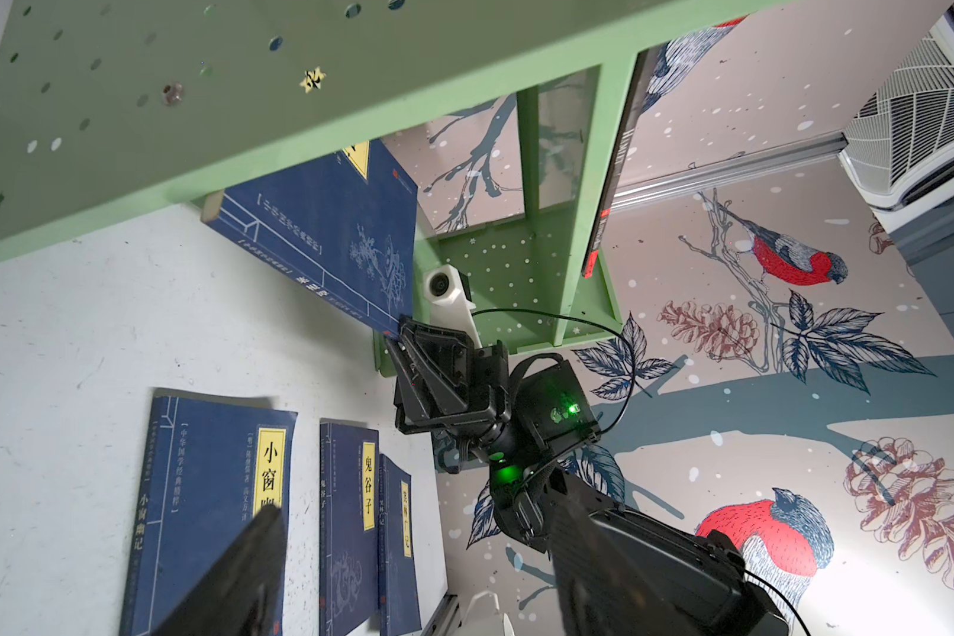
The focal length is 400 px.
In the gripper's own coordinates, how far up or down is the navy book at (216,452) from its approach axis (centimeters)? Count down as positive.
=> 13.0
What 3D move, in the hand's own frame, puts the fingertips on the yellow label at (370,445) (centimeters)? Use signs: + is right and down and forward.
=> [-5.7, 30.9, 31.5]
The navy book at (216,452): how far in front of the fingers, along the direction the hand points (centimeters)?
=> 14.0
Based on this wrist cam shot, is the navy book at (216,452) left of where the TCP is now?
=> Yes.
